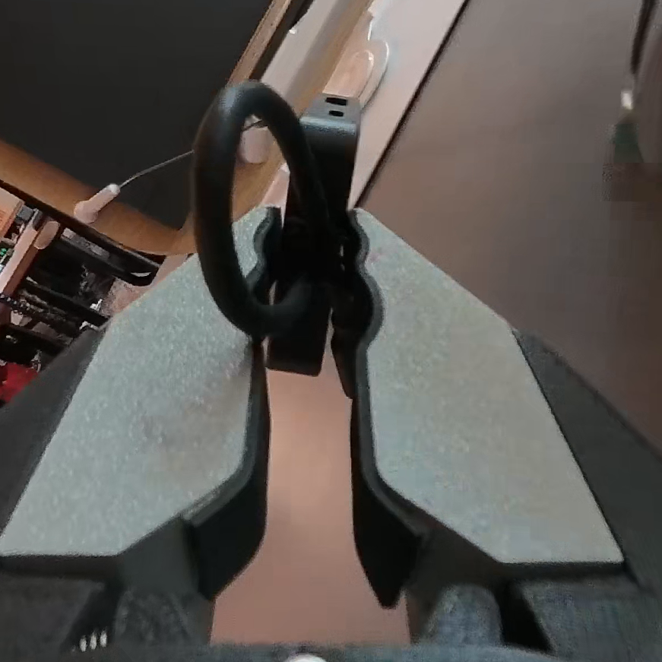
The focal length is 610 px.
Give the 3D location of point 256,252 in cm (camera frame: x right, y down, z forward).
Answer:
(-1.4, -1.5, 11.2)

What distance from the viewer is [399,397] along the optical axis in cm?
8.5

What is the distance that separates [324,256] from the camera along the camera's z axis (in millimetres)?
124

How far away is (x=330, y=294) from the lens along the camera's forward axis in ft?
0.420

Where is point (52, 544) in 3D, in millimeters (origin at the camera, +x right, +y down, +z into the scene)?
(-30, 22, 67)

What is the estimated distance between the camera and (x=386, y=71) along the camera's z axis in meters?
0.389

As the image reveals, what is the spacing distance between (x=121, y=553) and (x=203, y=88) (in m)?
0.240

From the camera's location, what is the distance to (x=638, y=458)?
7.8 centimetres

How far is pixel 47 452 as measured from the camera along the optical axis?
7.6 centimetres

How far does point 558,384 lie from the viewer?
88 mm

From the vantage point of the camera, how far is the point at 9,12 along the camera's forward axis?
263 mm

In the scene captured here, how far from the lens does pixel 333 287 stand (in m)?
0.127

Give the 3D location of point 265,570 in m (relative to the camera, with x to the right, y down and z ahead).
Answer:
(-0.030, 0.101, 0.278)
